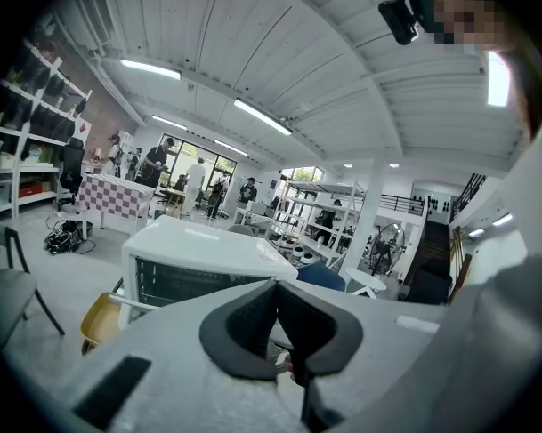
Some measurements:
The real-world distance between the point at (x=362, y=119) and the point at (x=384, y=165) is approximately 1.00 metres.
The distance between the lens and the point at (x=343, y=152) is 2.86 metres.
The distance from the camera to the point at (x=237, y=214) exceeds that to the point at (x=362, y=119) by 1.80 metres.
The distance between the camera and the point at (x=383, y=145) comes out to 1.97 metres.
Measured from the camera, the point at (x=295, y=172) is 4.68 metres away.
